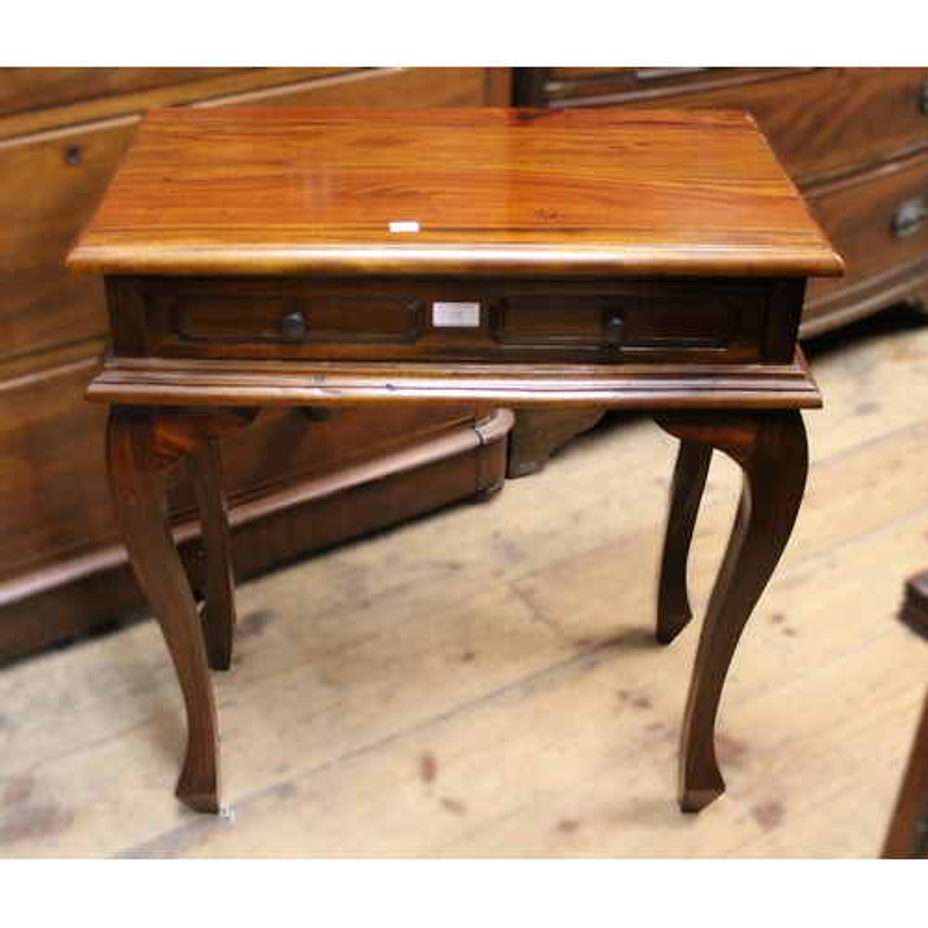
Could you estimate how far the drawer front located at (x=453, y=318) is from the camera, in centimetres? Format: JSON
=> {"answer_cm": 175.6}
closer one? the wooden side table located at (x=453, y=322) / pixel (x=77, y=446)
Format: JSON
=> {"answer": "wooden side table located at (x=453, y=322)"}
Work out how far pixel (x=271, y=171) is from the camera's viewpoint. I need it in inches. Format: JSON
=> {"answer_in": 72.4}
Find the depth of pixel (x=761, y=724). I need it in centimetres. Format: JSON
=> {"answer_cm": 223.3}
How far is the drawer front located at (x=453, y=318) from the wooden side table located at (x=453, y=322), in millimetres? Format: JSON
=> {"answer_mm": 4}
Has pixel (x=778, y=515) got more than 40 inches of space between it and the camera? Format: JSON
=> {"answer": true}
